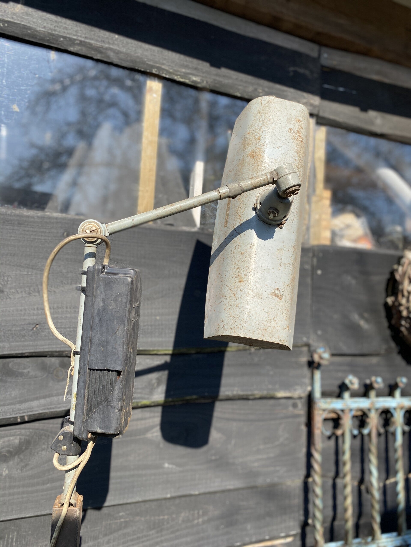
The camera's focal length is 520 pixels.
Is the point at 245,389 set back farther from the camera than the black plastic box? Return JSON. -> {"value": true}
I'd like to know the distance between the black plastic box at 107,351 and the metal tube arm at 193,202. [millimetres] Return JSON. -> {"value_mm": 228}
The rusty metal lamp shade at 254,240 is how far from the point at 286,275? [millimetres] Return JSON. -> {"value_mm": 70}
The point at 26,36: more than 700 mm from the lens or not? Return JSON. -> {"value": true}
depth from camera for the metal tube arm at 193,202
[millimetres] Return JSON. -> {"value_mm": 700}
